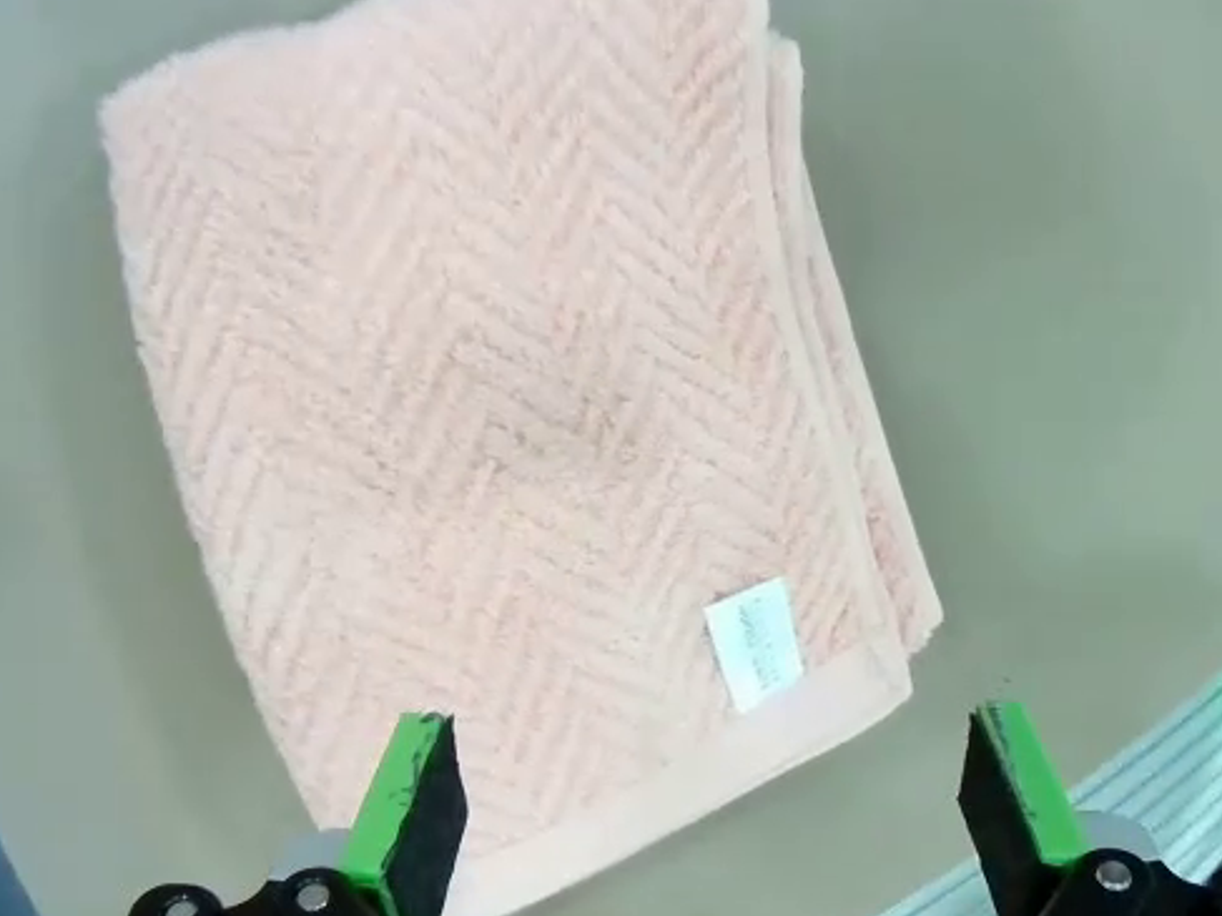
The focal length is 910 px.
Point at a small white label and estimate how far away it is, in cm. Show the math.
Position in the image: (754, 641)
Edges: (715, 661), (796, 633)
Size in pixels = √((796 - 715)² + (661 - 633)²) = 86 px
Real size ≈ 2.7 cm
Depth = focal length · real size / size in pixels = 910 · 2.7 / 86 = 28.6 cm
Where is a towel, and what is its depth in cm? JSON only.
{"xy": [510, 387], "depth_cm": 23.5}
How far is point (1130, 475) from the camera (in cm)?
43.6
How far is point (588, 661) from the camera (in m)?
0.25
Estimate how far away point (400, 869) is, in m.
0.12
